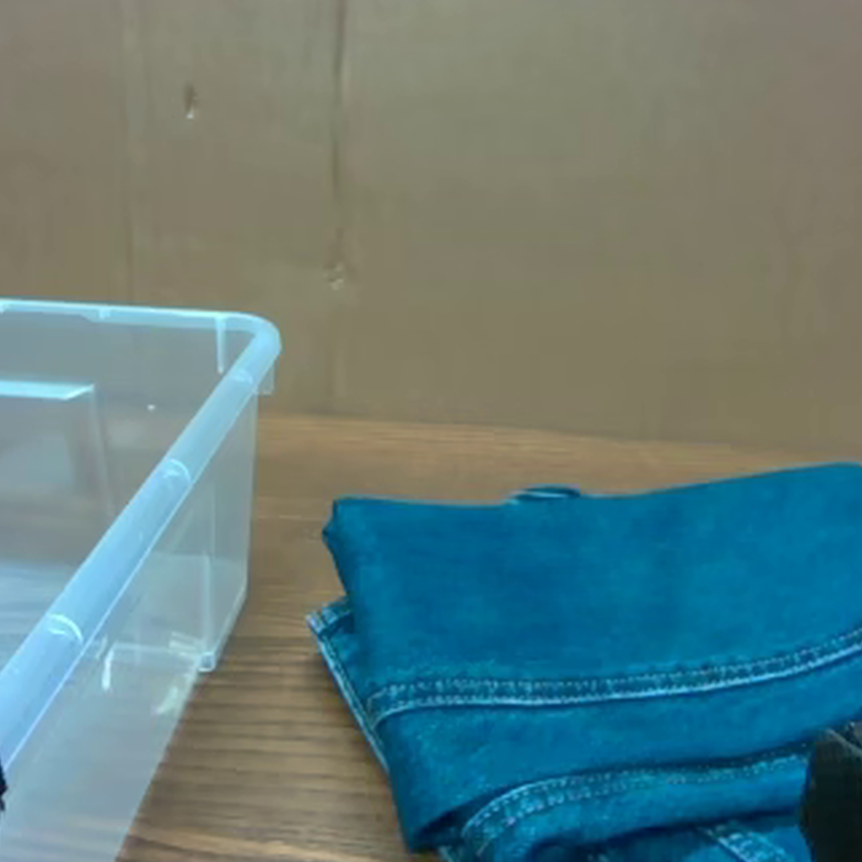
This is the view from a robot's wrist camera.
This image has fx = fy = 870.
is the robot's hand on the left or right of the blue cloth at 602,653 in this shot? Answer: Left
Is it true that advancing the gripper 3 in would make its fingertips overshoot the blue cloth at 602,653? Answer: No
